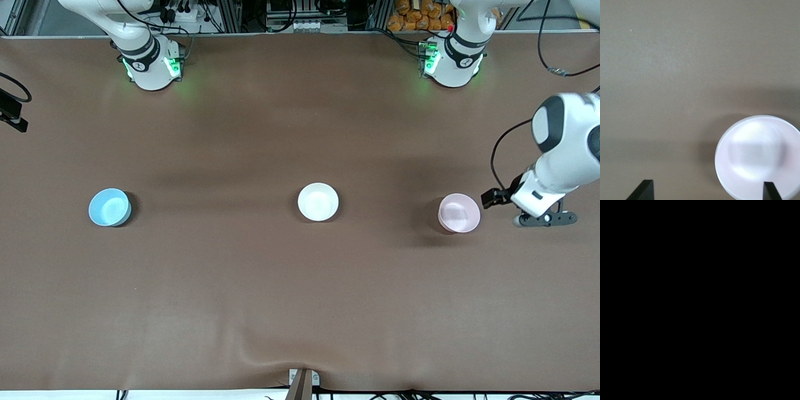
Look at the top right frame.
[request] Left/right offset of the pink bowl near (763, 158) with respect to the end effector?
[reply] 0.07 m to the right
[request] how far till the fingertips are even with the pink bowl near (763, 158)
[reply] ~0.13 m
